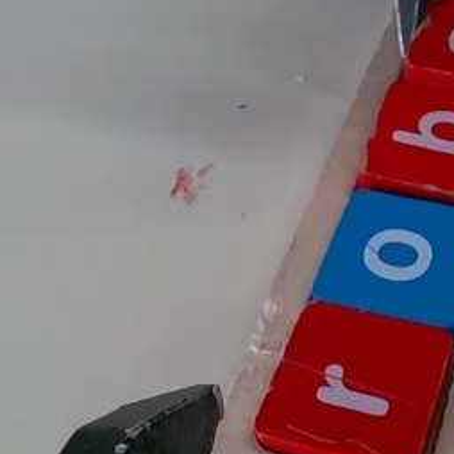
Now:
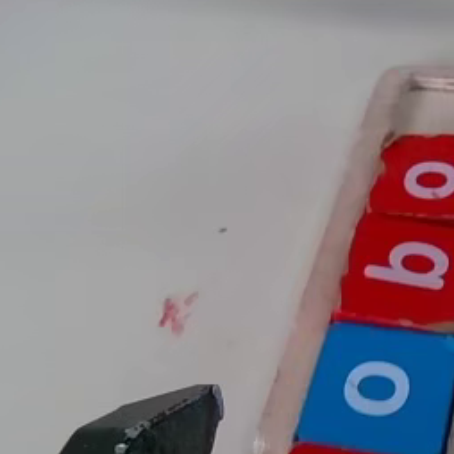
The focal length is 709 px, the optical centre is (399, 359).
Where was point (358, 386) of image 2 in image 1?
[378, 252]
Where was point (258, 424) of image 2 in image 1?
[270, 288]
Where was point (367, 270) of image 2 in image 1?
[395, 135]
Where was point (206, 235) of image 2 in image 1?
[225, 101]
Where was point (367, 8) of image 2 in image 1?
out of view
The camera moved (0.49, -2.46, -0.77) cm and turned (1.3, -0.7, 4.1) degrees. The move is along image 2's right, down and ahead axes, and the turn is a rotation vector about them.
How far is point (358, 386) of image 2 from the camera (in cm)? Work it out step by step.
In image 1: (378, 252)
Lens distortion: small
With the camera's turn undone = (378, 252) rotated by (-1.3, 0.7, -4.1) degrees = (380, 270)
Shift in y = 270 - 386 = -116 px
Pixels from centre = 270 - 359 = -89 px
Depth = (focal length × move down - pixels from centre × move ahead) / shift = (709 × (-2.46) - (-89) × (-0.77)) / (-116) = (-1744.14 - 68.53) / (-116) = -1812.67 / (-116) = 15.6 cm
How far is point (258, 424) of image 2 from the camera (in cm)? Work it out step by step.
In image 1: (270, 288)
Lens distortion: small
With the camera's turn undone = (270, 288) rotated by (-1.3, 0.7, -4.1) degrees = (275, 313)
Shift in y = 313 - 424 = -111 px
Pixels from centre = 313 - 359 = -46 px
Depth = (focal length × move down - pixels from centre × move ahead) / shift = (709 × (-2.46) - (-46) × (-0.77)) / (-111) = (-1744.14 - 35.42) / (-111) = -1779.56 / (-111) = 16.0 cm
